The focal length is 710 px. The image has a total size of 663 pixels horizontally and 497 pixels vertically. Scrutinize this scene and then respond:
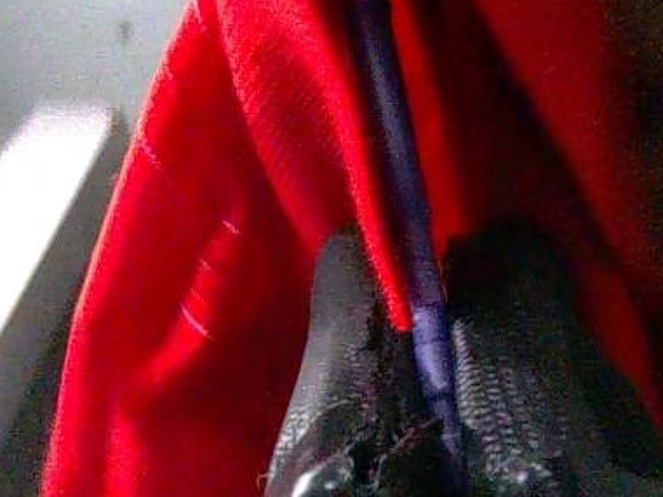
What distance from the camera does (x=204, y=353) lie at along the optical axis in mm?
117

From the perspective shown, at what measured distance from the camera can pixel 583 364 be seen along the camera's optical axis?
65mm

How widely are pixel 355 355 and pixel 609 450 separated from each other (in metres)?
0.024

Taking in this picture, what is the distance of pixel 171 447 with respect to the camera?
0.119 meters

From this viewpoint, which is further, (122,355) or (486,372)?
(122,355)

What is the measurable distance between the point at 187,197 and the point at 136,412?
0.037m

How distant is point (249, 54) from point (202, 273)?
0.044 meters

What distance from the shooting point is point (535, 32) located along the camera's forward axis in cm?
8.0

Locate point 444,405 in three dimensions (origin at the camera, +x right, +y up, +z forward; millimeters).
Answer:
(11, -15, 66)

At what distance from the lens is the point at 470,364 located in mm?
66

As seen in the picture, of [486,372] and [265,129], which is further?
[265,129]

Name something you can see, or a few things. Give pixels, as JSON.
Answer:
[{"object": "thin purple hanger bar", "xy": [373, 61]}]

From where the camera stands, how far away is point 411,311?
0.232 feet

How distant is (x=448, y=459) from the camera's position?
6.3 cm

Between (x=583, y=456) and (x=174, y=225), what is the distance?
74mm

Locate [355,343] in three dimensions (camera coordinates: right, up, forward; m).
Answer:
(0.002, -0.009, 0.069)

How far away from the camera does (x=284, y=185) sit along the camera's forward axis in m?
0.097
